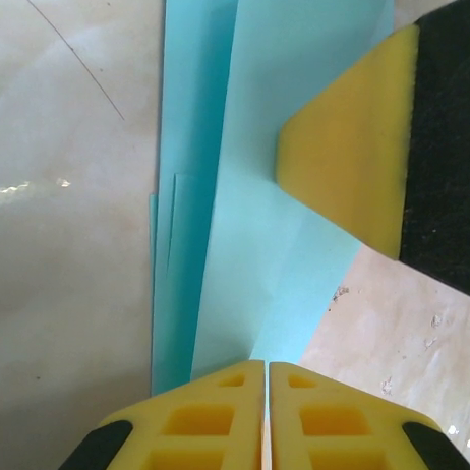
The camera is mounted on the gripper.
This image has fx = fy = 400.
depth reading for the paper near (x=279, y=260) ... 111 mm.
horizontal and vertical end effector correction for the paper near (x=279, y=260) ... Right 3 mm; up 16 mm.
